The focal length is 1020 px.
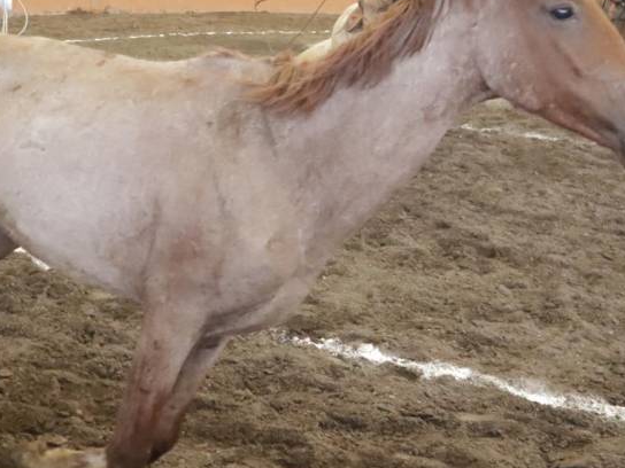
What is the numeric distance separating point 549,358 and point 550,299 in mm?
734

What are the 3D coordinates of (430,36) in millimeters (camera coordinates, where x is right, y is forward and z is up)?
(297, 2565, 503)

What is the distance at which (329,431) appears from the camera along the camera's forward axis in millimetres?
3676

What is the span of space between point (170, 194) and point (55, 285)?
2.58 meters

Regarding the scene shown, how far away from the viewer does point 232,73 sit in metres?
2.76

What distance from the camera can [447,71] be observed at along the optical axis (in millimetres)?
2574

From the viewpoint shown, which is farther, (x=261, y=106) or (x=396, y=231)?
(x=396, y=231)

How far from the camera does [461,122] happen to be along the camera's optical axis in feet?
31.5

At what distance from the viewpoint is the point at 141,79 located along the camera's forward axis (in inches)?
109

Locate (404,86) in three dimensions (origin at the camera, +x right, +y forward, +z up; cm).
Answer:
(23, 258, 38)

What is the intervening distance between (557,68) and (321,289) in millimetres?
2743

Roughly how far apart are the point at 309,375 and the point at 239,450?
27.2 inches

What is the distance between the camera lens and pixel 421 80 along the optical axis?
2573 millimetres

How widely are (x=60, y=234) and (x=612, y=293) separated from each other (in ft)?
11.2

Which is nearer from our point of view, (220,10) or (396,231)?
(396,231)

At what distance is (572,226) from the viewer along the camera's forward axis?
6.46 meters

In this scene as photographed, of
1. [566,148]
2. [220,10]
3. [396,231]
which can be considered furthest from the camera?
[220,10]

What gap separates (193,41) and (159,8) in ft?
19.9

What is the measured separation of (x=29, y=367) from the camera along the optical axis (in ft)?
13.1

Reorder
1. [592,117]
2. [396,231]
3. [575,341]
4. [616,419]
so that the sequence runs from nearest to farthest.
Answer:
[592,117] → [616,419] → [575,341] → [396,231]

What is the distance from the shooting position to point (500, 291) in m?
5.23

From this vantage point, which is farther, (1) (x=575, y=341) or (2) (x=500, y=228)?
(2) (x=500, y=228)

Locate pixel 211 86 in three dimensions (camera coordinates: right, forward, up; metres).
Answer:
(-0.27, 2.71, 0.40)
